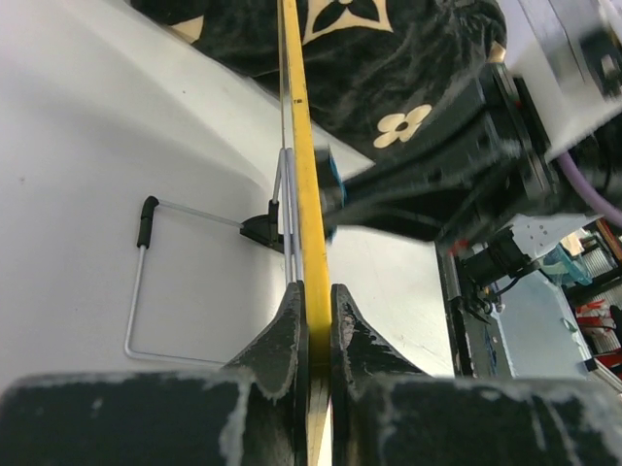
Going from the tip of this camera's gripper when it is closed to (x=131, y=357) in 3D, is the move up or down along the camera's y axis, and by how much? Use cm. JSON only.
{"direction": "down", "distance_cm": 7.1}

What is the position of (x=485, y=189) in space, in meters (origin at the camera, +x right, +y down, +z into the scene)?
(0.092, -0.023, 0.217)

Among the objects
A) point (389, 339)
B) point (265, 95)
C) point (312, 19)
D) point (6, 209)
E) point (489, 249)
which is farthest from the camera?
point (489, 249)

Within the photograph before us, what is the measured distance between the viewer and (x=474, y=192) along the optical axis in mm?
223

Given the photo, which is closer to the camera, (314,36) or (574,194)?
(574,194)

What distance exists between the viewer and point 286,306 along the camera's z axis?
0.116 m

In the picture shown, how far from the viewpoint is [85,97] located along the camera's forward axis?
417 mm

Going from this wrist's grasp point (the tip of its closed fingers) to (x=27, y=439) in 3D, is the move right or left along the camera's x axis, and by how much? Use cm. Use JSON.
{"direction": "left", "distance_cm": 2.5}

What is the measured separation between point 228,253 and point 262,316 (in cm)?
7.2

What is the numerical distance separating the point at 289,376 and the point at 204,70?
593mm

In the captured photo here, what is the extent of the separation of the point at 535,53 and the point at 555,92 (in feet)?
0.072

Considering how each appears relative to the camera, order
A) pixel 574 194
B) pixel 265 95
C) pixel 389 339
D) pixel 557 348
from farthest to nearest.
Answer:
pixel 557 348 > pixel 265 95 > pixel 389 339 > pixel 574 194

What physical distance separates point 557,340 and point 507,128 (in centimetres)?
93.6

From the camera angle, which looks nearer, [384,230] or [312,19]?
[384,230]

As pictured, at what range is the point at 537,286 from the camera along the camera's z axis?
3.535 ft

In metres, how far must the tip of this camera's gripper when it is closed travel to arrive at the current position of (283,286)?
0.308

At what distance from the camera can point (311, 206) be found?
0.132 meters

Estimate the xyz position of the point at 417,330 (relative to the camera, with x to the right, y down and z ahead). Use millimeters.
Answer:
(150, 137, 582)

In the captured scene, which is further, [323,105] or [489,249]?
[489,249]

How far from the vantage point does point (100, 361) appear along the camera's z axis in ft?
0.962

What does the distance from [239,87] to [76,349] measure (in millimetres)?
452

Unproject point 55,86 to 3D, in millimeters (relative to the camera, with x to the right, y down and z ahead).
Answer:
(-238, -137, 400)

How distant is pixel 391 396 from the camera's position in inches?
1.27

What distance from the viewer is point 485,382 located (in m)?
0.032

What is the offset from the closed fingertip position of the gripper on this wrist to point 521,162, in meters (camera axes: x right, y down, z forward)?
(0.097, -0.053, 0.049)

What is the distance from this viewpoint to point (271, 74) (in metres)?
0.640

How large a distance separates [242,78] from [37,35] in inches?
11.10
